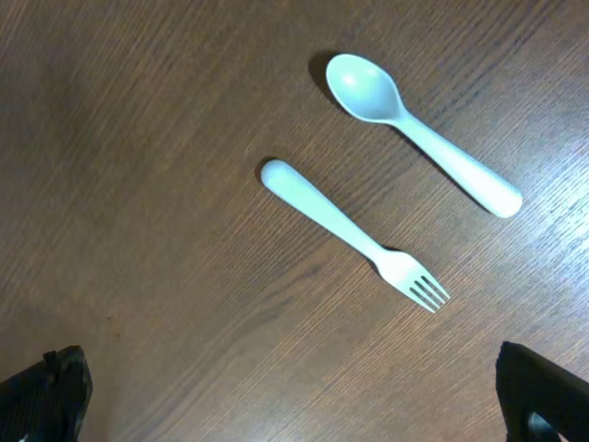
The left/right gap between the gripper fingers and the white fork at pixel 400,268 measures 3.3 inches right.
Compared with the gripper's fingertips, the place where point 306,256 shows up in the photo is higher.
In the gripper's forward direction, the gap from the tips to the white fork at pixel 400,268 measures 7.1 inches.
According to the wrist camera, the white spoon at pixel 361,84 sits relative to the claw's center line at 1.7 inches up.
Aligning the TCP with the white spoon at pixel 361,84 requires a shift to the right.
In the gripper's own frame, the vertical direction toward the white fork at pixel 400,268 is down.
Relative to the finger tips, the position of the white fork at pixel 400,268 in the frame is higher.
